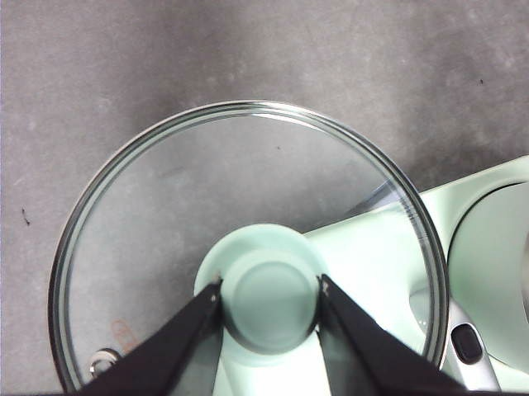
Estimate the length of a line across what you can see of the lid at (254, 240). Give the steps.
Real size ≈ 14.5 cm
Edge pixels: (57, 250), (435, 232)
Apparent size = √((435 − 57)² + (250 − 232)²) = 378 px
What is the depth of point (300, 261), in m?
0.111
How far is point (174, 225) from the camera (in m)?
0.344
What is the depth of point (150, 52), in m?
0.359
